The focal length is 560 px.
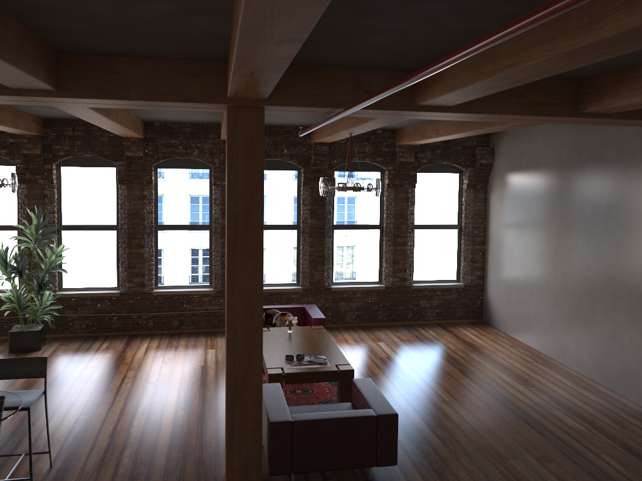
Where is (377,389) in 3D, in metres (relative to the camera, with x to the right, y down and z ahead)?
(0.52, 1.61, 5.14)

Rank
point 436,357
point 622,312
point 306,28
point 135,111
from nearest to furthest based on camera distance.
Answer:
point 306,28 → point 622,312 → point 135,111 → point 436,357

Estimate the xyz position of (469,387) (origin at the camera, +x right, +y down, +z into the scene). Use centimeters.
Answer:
(182, 212, 680)

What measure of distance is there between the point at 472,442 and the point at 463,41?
12.7 feet

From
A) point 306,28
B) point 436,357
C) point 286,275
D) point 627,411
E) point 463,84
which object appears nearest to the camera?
point 306,28

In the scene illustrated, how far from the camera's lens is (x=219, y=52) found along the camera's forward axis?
12.5 ft

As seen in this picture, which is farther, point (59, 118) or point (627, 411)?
point (59, 118)

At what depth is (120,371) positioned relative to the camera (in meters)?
7.22

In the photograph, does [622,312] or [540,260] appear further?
[540,260]

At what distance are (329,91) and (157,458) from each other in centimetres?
357

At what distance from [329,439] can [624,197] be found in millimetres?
4569

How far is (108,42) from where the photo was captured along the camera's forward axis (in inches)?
141

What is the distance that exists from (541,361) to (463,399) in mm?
2032

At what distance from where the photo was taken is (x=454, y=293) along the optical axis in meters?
9.92

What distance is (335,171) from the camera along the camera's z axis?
956cm

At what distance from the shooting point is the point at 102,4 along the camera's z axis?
2784mm

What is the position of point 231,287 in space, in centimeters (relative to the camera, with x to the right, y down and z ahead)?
(-71, 57, 438)

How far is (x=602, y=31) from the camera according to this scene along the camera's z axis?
227 centimetres

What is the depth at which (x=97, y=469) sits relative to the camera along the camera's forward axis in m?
4.79

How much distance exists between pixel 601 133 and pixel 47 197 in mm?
7932

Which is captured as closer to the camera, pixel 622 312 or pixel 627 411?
pixel 627 411

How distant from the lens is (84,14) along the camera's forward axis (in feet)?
9.68

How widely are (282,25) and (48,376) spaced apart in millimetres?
6465
